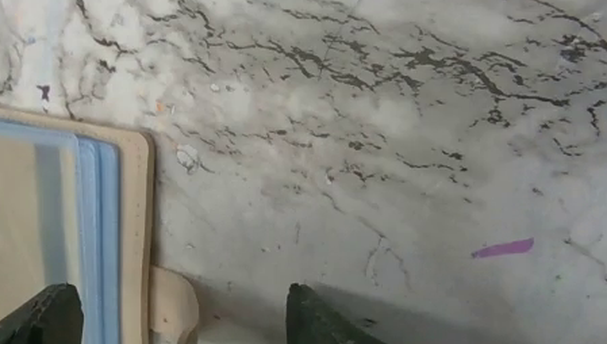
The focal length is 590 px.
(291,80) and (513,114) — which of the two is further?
(291,80)

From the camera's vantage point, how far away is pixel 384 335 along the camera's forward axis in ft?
0.469

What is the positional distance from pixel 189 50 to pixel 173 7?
1.2 centimetres

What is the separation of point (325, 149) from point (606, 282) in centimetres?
6.2

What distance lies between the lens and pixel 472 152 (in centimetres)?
12.8

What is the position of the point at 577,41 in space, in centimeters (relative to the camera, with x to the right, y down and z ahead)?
(4.8, -2.3, 11.7)

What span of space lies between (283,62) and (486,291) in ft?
0.225

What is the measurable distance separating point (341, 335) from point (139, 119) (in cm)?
9.4

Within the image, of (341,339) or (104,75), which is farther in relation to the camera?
(104,75)

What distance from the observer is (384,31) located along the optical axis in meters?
0.132

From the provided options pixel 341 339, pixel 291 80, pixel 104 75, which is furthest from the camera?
pixel 104 75

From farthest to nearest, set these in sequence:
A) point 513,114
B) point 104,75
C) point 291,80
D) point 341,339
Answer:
point 104,75
point 291,80
point 513,114
point 341,339

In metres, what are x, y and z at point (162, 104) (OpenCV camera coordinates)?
(-0.040, -0.019, 0.163)

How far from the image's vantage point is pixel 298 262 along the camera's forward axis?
0.150m

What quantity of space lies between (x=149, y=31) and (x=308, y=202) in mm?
65

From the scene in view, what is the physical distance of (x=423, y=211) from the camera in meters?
0.134

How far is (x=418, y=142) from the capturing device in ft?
0.433

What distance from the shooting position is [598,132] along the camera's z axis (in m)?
0.117

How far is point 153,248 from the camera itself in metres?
0.174

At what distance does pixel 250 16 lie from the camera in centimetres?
14.6

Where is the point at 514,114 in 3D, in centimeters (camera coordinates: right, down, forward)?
(4.0, -1.1, 12.3)

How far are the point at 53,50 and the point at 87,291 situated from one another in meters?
0.078

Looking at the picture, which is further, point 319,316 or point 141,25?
point 141,25
